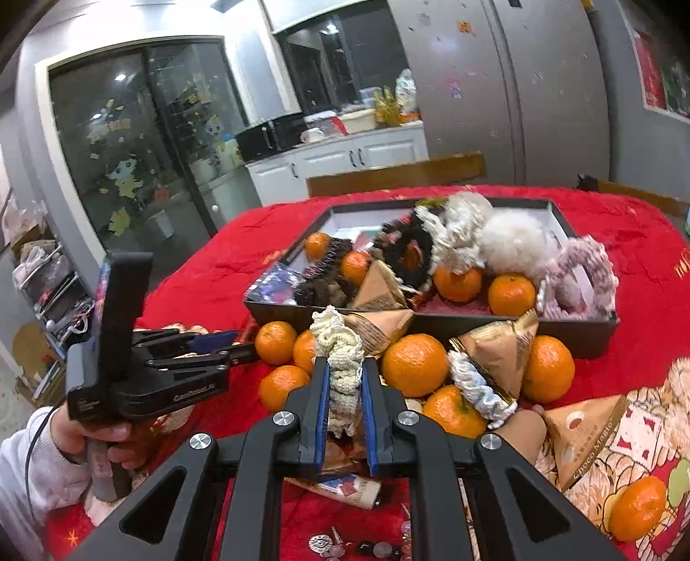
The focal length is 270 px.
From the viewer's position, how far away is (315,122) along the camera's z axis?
175.7 centimetres

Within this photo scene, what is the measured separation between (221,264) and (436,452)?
1.457 ft

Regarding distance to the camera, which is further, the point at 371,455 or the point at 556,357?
the point at 556,357

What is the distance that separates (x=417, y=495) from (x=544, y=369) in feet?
0.387

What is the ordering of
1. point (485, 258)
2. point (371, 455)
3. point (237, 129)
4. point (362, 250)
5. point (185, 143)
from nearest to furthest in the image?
1. point (371, 455)
2. point (485, 258)
3. point (362, 250)
4. point (185, 143)
5. point (237, 129)

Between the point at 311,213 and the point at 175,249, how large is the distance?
1460 mm

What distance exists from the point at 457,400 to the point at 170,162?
1.950 m

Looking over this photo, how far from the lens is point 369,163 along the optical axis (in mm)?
1602

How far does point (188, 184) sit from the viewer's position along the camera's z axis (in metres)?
1.553

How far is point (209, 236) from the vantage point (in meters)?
1.787

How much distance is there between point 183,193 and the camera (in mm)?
1548

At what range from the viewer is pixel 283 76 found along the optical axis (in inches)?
67.07

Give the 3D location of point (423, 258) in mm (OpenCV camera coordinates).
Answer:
(66, -19, 226)

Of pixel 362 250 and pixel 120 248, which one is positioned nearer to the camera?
pixel 362 250

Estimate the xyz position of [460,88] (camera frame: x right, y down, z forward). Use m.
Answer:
(0.468, -0.789, 0.837)

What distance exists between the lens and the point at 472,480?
57 mm

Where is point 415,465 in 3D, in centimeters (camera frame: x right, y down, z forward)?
(1.9, 4.9, 5.9)

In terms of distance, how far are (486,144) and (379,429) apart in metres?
1.223

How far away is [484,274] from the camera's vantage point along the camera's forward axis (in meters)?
0.204

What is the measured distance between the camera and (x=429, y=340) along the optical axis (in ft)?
0.500

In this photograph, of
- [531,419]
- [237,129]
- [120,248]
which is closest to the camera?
[531,419]

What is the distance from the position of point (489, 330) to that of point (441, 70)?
45.89 inches

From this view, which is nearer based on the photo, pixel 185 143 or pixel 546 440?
pixel 546 440
